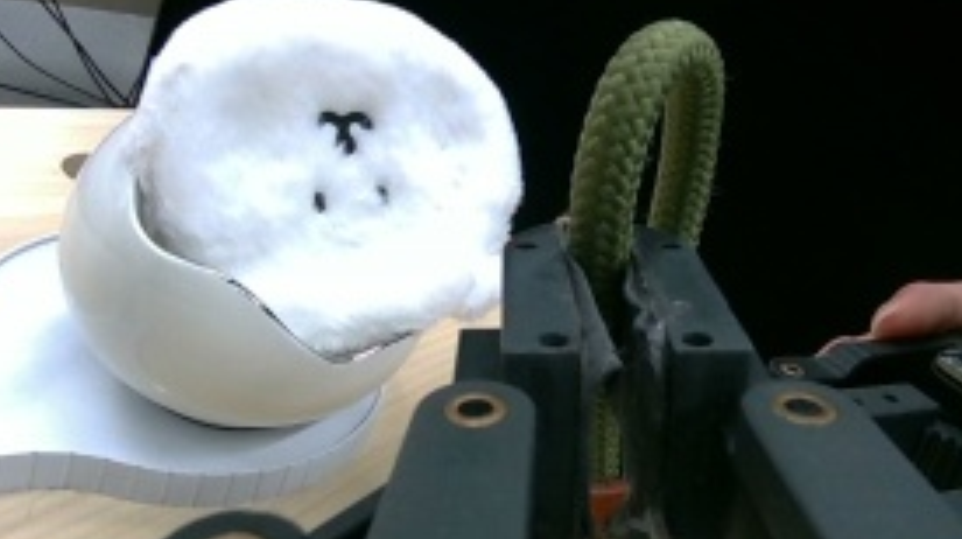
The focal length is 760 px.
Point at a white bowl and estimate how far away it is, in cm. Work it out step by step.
Position in the image: (183, 323)
Edge pixels: (68, 214), (337, 409)
Size in the image = √((337 - 68)² + (409 - 214)²) = 332 px
Real size ≈ 10.9 cm
Depth = focal length · real size / size in the image = 760 · 10.9 / 332 = 25.0 cm
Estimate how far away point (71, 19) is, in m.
1.451
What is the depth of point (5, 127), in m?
0.425
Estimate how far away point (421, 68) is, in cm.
28.9
